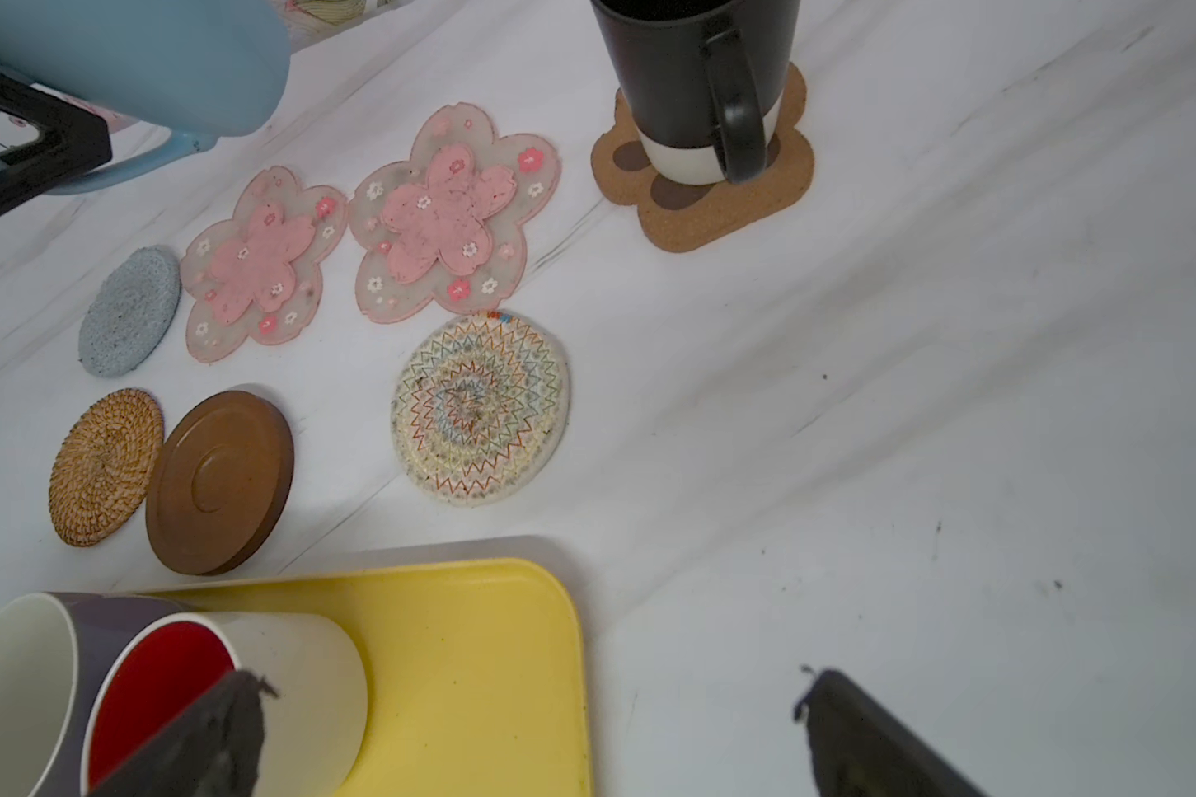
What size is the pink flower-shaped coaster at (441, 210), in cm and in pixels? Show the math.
Physical span ≈ 14.2 cm
Edges: (406, 317), (483, 112)
Apparent span = √((483 − 406)² + (317 − 112)²) = 219 px
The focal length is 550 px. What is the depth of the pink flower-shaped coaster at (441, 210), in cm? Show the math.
Depth = focal length × physical span ÷ apparent span = 550 × 14.2 ÷ 219 = 35.7 cm
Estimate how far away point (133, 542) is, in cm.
36.9
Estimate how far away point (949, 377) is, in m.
0.230
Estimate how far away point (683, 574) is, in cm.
24.2
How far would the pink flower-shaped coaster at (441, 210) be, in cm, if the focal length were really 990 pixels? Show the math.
Depth = focal length × physical span ÷ apparent span = 990 × 14.2 ÷ 219 = 64.2 cm
